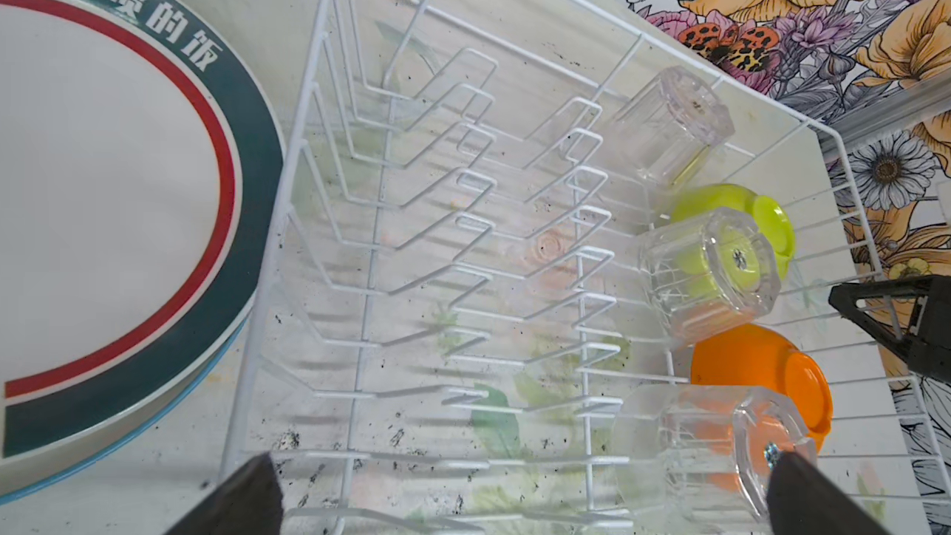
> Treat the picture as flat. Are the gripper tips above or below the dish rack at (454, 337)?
The gripper tips appear below the dish rack at (454, 337) in the picture.
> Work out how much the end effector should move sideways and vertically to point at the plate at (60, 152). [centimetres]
Roughly 20.2 centimeters left and 0.8 centimeters up.
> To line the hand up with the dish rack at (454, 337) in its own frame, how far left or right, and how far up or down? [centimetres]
Shift 4.4 centimeters left and 12.8 centimeters down.
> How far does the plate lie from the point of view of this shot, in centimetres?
Looks like 21.8 centimeters.
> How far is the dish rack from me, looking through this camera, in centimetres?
The depth is 32.0 centimeters.
